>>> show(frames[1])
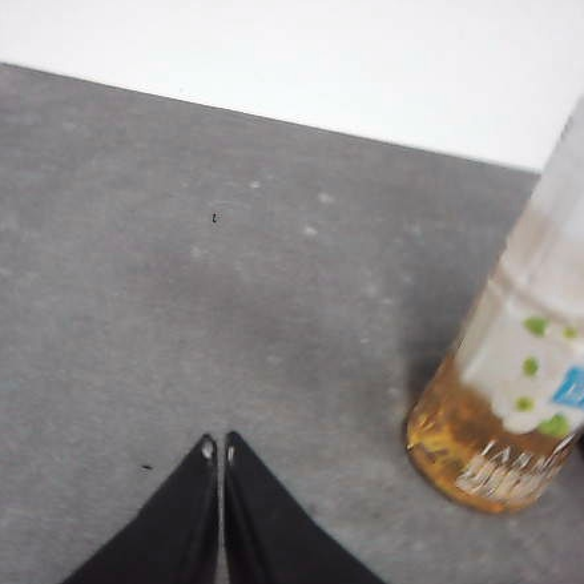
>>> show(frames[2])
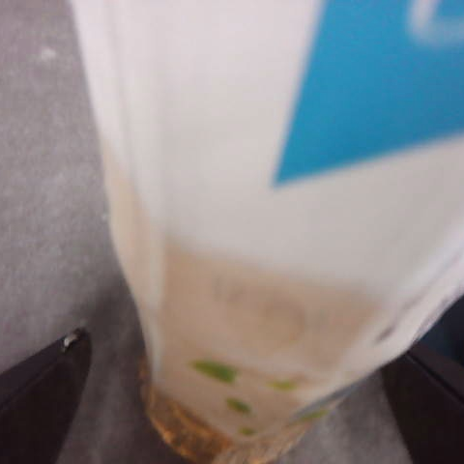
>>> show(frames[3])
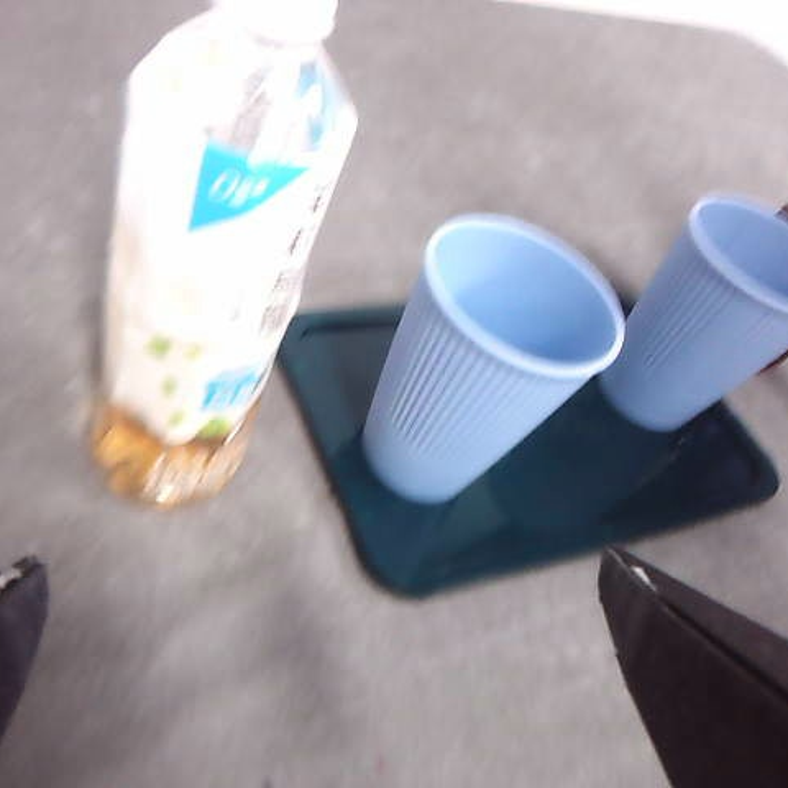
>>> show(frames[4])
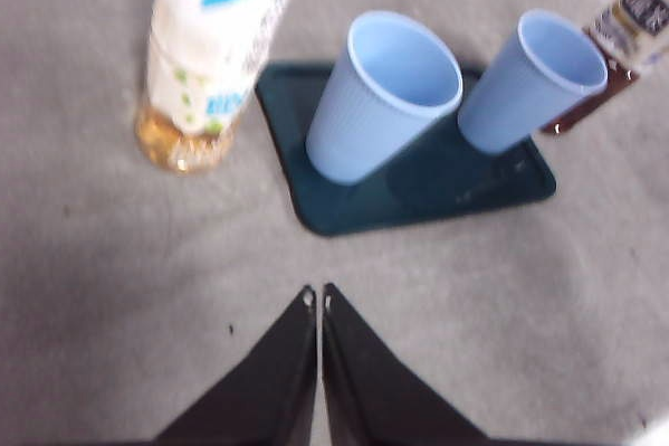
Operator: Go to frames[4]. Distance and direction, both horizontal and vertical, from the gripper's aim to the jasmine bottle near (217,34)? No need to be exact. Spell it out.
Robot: left fifty-one millimetres / up fifty millimetres
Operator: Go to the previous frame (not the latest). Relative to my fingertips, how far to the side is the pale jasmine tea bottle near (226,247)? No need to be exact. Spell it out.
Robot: left twenty-nine millimetres
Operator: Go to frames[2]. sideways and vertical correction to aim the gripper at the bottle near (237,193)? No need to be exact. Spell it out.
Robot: left one millimetre / up fifty-seven millimetres
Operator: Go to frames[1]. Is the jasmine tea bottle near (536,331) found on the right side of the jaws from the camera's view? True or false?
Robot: true
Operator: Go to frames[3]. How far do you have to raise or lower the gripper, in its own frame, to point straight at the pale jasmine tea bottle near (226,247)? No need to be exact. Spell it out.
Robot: up thirty-seven millimetres
